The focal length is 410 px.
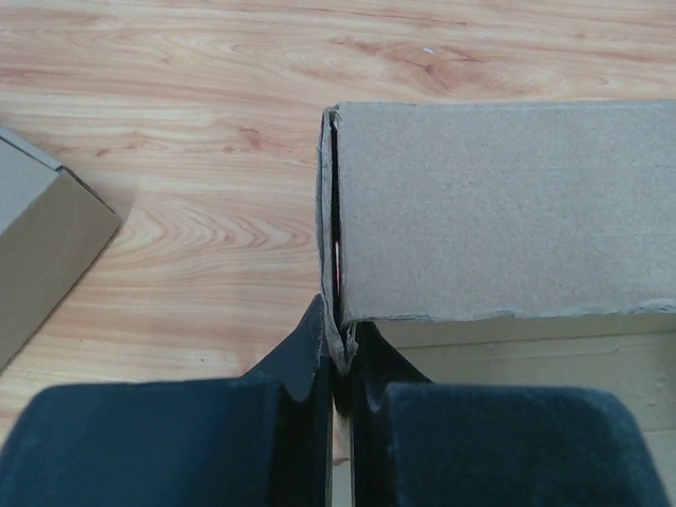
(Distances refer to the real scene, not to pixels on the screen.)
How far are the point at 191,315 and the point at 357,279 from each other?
8.21 inches

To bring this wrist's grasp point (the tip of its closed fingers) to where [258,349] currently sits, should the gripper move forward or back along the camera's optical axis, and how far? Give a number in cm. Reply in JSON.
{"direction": "forward", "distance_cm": 10.8}

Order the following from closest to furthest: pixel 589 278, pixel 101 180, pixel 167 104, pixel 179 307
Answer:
pixel 589 278, pixel 179 307, pixel 101 180, pixel 167 104

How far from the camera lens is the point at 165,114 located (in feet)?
1.069

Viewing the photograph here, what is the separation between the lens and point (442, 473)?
0.030m

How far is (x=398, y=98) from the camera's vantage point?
0.333 metres

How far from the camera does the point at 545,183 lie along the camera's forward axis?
91mm

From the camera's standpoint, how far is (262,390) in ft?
0.114

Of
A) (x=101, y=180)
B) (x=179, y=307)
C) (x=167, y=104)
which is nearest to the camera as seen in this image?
(x=179, y=307)

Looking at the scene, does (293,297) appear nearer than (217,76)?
Yes

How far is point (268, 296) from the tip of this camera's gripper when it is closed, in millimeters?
130

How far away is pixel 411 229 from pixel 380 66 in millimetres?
301

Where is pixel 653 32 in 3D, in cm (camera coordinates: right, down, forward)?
(27.5, -20.0, 36.3)

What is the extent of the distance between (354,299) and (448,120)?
0.049 m

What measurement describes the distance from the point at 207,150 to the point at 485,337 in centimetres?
23.7

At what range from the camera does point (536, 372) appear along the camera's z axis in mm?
232

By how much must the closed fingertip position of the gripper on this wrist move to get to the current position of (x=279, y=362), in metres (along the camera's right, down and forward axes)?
(-0.013, 0.004, -0.060)

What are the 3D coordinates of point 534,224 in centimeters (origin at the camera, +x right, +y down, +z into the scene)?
(4.1, -0.7, 8.8)

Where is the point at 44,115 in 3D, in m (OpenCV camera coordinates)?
(-0.239, -0.113, 0.325)

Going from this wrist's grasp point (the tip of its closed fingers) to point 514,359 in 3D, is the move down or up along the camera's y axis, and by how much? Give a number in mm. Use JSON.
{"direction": "down", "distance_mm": 40}

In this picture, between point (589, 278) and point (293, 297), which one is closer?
point (589, 278)

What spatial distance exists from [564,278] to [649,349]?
208mm

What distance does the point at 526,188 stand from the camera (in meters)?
0.091

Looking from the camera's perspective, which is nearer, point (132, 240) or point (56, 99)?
point (132, 240)

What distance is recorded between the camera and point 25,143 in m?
0.238

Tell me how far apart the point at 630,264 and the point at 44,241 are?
279 millimetres

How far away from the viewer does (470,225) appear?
0.088m
